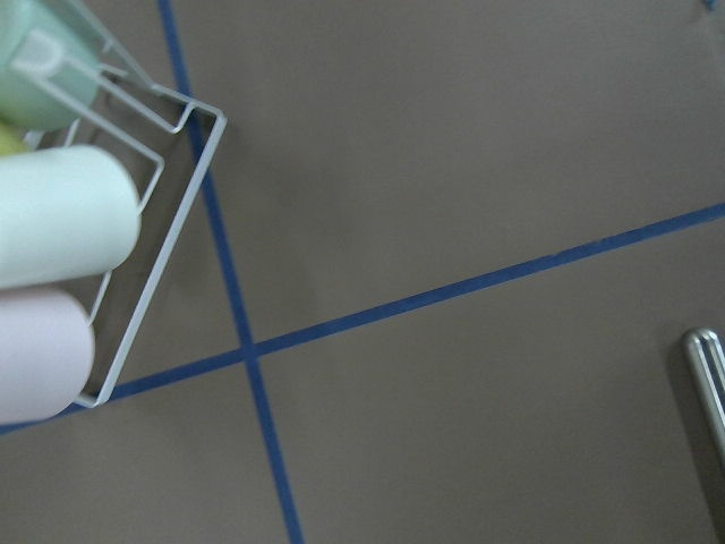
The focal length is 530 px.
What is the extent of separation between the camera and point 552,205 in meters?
0.392

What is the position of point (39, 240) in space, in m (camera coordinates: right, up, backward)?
(-0.159, 0.017, -0.258)

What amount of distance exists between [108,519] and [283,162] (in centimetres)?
29.2

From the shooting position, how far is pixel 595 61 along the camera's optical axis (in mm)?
399

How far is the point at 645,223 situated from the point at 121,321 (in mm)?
395

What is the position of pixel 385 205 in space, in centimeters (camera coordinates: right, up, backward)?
(1.7, 5.2, -39.5)

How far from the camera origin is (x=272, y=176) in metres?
0.400

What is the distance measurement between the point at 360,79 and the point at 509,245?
6.65 inches

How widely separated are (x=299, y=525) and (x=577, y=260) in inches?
10.99

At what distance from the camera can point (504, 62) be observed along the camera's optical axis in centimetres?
40.2

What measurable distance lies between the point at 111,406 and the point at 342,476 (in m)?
0.178

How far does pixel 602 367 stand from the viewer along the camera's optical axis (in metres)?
0.381

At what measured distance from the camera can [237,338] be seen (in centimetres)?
39.1

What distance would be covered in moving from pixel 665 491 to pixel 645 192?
0.709ft

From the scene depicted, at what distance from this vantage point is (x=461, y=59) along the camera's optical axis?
40.3cm

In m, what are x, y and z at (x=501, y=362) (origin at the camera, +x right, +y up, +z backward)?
(0.101, -0.063, -0.384)

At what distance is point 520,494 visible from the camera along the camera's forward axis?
1.234ft

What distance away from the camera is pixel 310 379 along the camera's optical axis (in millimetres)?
387
